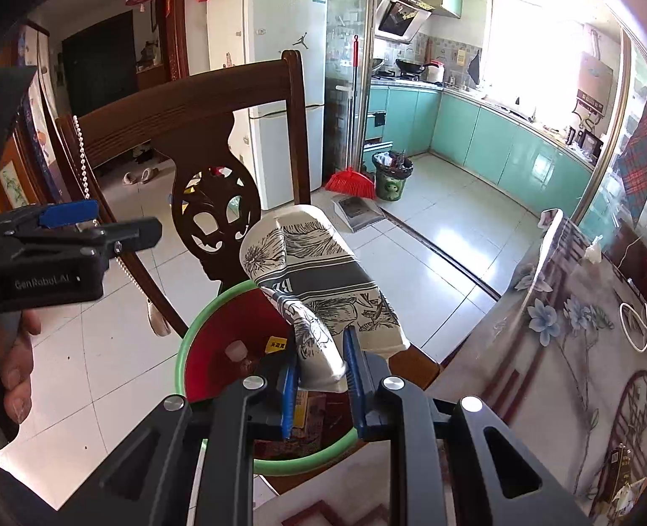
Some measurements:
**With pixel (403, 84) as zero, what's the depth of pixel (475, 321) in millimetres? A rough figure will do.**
-550 millimeters

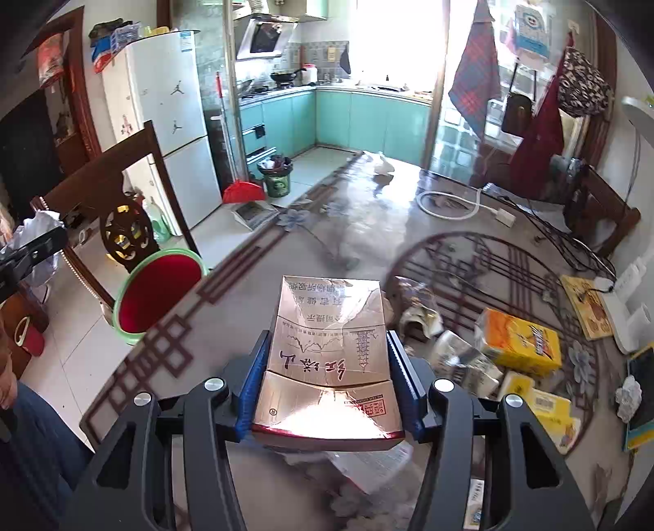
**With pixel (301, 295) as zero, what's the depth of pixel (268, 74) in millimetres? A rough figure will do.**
2008 millimeters

